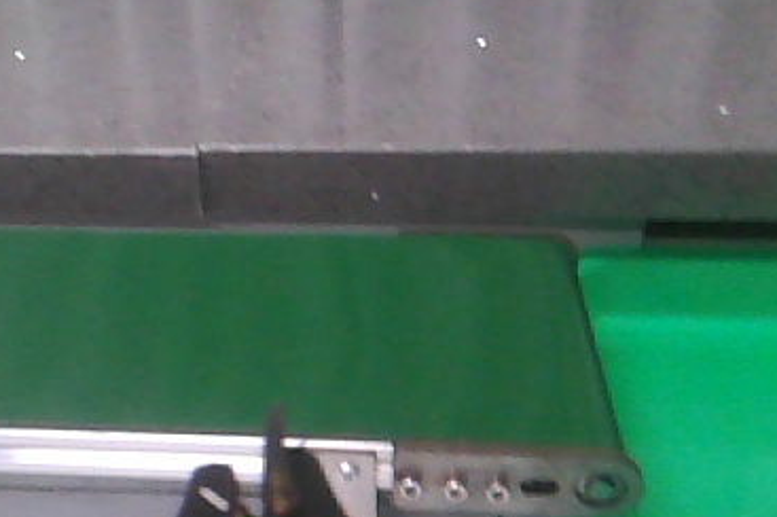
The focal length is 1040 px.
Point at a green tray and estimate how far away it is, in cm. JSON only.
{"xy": [765, 371], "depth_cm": 49.3}
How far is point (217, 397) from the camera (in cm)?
38.9
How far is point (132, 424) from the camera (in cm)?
37.9
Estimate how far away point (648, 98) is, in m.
0.550
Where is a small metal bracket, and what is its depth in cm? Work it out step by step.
Position in the image: (507, 479)
Edges: (395, 476), (642, 485)
Size in the image = √((642 − 395)² + (485 − 476)²) = 247 px
Real size ≈ 8.1 cm
Distance from the camera = focal length × real size / size in the image = 1040 × 8.1 / 247 = 34.1 cm
